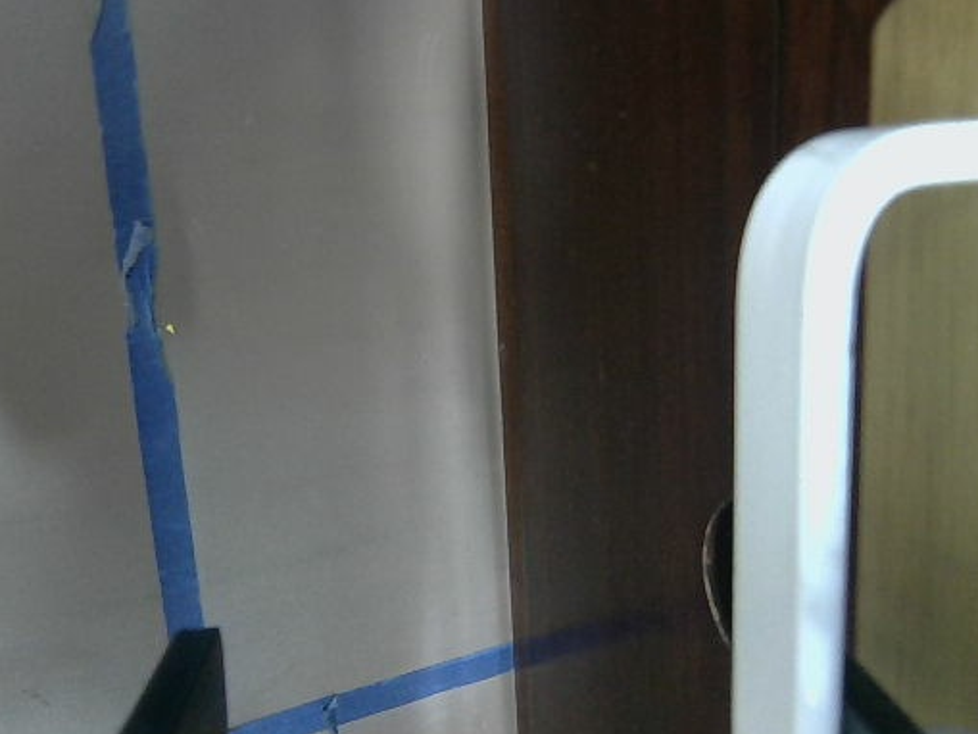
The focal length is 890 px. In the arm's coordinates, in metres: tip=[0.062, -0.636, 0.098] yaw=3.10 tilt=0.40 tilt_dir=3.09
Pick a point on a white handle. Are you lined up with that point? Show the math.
White handle: pixel (827, 195)
Where the gripper would land: (326, 489)
Offset right in the picture ≈ 0.029 m
Offset up in the picture ≈ 0.078 m
Picture right, in the arm's axes = (cos(yaw), sin(yaw)) = (cos(3.10), sin(3.10)) = (-0.999, 0.042)
Picture up, in the arm's axes = (-sin(yaw), cos(yaw)) = (-0.042, -0.999)
Move = offset right × picture right + offset up × picture up = 0.029 × (-0.999, 0.042) + 0.078 × (-0.042, -0.999) = (-0.032, -0.077) m
Goal = tip + move = (0.062, -0.636) + (-0.032, -0.077) = (0.030, -0.713) m
Length of the move = √((-0.032)² + (-0.077)²) = 0.083 m
Lined up (within 0.02 m)? 0.083 ≥ 0.02, so no
